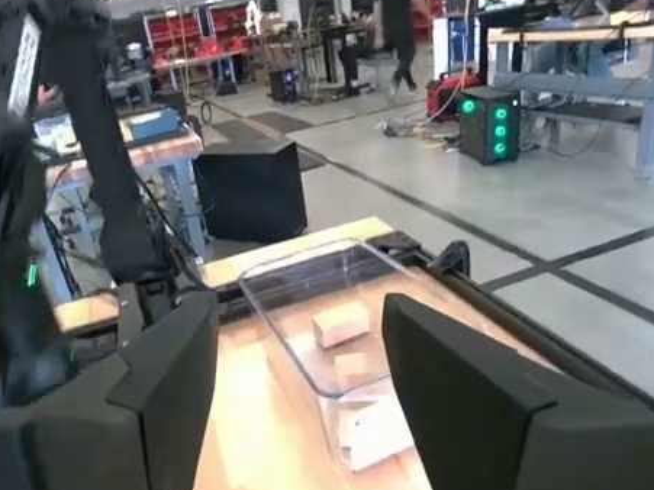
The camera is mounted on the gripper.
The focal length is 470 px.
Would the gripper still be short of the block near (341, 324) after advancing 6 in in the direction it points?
Yep.
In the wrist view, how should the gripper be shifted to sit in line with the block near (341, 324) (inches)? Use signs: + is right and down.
+3.2, +8.9
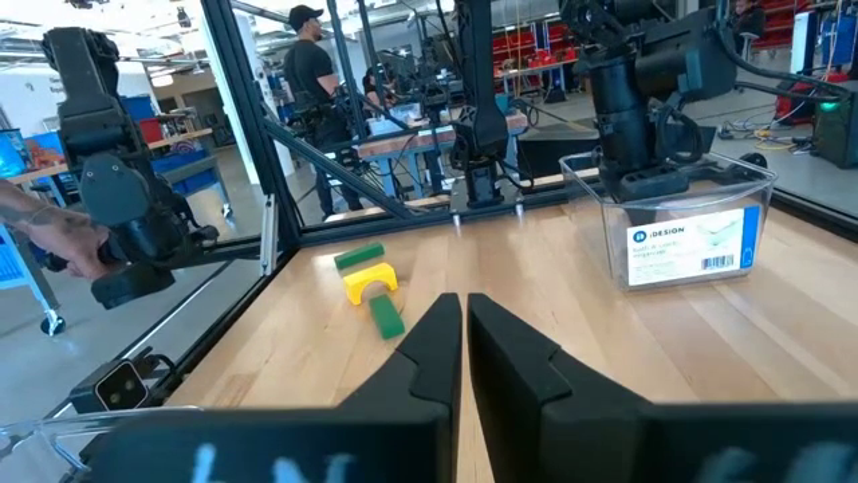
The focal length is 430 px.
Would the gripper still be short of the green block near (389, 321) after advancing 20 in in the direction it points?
Nope.
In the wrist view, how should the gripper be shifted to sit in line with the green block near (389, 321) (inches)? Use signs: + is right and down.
-2.0, +7.5
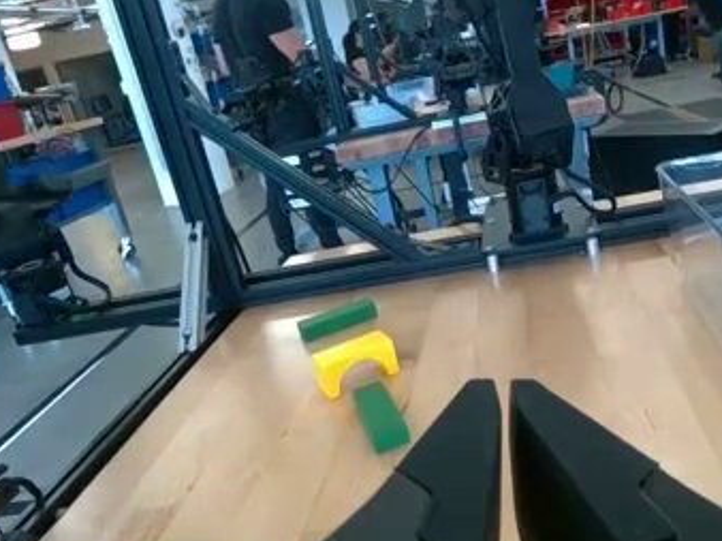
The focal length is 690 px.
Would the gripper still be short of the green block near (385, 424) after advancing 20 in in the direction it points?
Nope.
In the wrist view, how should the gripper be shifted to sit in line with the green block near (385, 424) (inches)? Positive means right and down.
-2.0, +7.5
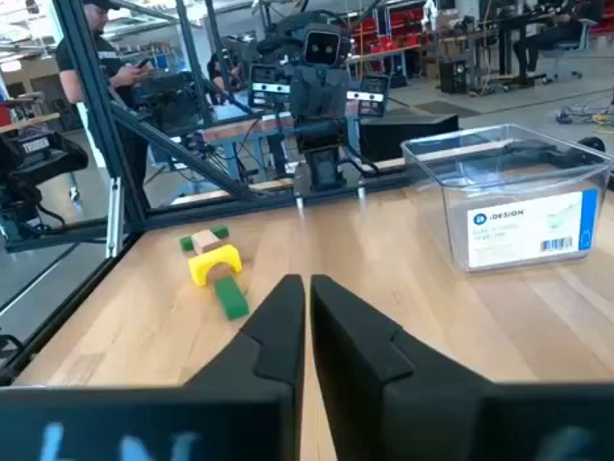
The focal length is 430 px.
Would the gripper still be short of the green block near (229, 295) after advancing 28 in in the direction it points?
Nope.
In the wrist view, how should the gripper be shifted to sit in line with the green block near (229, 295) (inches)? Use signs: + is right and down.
-2.3, +7.5
